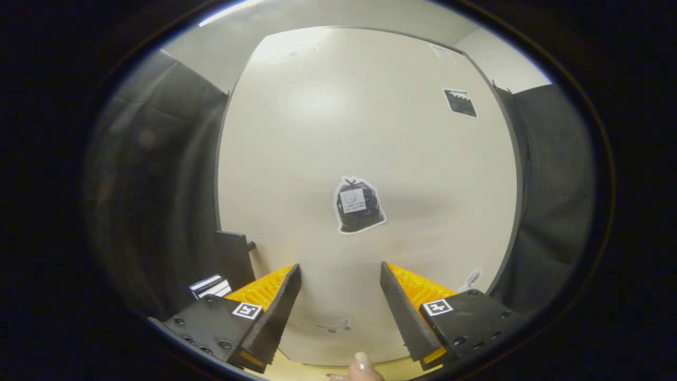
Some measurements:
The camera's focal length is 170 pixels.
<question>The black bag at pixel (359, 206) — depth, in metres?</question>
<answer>Looks like 0.15m.</answer>
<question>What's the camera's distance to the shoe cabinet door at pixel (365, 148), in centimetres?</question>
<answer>Its depth is about 15cm.</answer>
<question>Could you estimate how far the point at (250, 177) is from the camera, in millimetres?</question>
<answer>The depth is 158mm.</answer>
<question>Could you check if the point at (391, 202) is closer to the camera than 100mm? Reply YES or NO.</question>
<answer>NO</answer>
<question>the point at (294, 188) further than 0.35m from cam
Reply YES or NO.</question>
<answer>NO</answer>
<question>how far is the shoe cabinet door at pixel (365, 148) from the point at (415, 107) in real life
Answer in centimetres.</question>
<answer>Around 9cm.</answer>
